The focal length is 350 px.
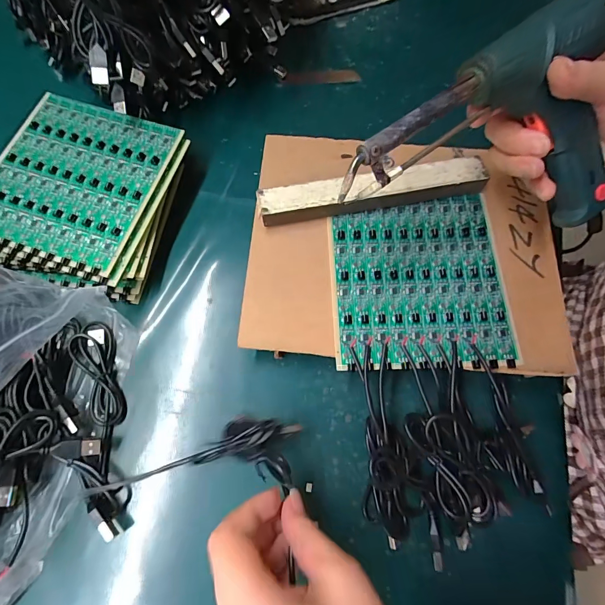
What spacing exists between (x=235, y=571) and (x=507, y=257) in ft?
0.98

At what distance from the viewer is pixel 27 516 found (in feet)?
0.82

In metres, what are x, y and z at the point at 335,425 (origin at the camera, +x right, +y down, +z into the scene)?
(0.027, 0.100, 0.285)

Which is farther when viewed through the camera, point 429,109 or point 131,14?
point 131,14

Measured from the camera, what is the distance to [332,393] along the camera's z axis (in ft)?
0.97

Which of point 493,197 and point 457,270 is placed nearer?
point 457,270

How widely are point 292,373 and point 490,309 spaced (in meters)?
0.17

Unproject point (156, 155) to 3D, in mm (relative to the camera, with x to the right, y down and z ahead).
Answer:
(-133, -134, 320)

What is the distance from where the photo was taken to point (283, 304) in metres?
0.28

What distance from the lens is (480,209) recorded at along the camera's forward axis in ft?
1.02

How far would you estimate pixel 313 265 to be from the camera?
29.4 cm

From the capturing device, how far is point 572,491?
303 mm

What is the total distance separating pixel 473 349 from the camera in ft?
0.89

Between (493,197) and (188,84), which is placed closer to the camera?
(493,197)

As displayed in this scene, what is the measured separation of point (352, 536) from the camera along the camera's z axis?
0.26 m

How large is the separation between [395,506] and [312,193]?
0.828ft

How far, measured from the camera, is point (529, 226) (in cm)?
30.9

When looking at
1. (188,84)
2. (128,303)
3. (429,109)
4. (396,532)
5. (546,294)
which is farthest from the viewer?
(188,84)

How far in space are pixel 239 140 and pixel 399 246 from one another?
213 mm

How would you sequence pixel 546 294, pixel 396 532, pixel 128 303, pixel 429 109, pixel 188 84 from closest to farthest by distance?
pixel 429 109 < pixel 396 532 < pixel 546 294 < pixel 128 303 < pixel 188 84

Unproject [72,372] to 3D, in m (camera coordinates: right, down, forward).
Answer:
(-0.191, 0.058, 0.293)

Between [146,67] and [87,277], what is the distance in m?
0.19

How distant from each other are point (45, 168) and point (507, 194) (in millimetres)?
416
